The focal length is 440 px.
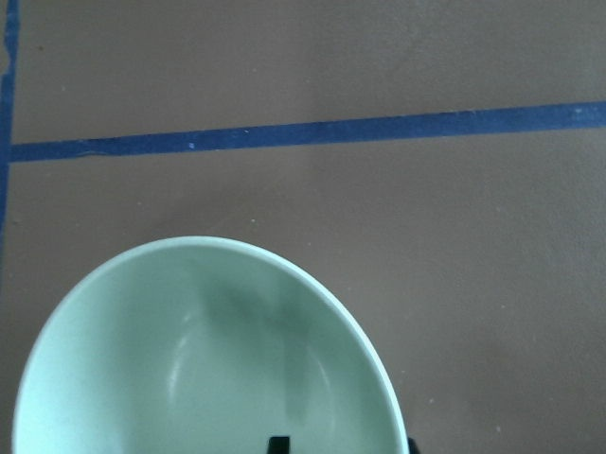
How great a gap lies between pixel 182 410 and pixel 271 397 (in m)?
0.041

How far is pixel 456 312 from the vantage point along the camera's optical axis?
0.567ft

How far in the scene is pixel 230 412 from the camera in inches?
7.43

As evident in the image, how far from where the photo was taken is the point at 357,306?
0.598 feet

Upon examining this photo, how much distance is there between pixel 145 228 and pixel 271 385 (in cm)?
9.4

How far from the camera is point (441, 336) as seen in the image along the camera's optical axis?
0.173 m

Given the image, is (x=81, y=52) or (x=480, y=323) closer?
(x=480, y=323)

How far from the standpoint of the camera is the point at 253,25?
0.206 meters

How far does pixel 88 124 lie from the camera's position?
22.3cm

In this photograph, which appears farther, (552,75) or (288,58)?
(288,58)

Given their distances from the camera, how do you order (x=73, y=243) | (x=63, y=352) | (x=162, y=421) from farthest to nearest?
(x=73, y=243) > (x=162, y=421) > (x=63, y=352)

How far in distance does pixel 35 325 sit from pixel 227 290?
11.1 cm

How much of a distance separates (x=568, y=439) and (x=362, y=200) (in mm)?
118

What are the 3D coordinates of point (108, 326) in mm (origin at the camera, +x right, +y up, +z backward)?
(-78, -40, -175)

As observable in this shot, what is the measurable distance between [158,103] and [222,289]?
0.099 m

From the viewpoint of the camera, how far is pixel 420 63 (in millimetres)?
185

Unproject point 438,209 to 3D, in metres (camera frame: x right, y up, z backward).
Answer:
(0.055, 0.007, -0.178)

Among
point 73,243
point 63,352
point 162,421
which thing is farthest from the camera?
point 73,243

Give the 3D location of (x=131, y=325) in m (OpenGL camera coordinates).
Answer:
(-0.071, -0.041, -0.179)

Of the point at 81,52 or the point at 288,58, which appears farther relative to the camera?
the point at 81,52

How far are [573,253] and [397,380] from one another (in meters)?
0.083

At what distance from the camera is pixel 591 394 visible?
15.9 centimetres

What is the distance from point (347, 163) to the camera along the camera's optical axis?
18.9 centimetres
